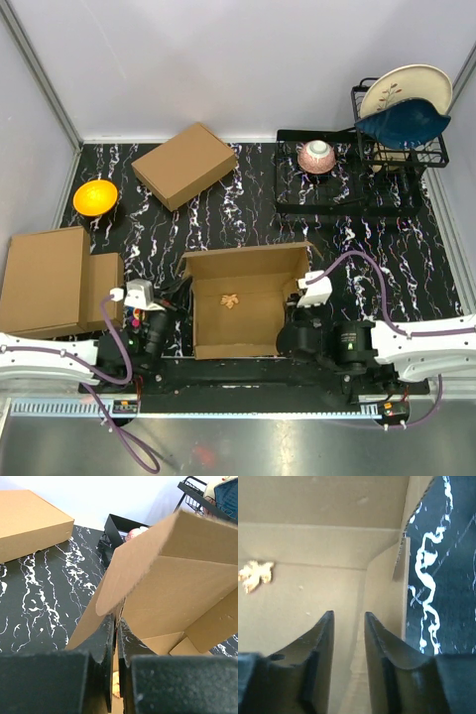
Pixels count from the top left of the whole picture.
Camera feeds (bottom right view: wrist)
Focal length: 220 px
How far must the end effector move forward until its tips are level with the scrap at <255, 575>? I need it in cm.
10.5 centimeters

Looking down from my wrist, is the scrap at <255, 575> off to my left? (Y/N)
Y

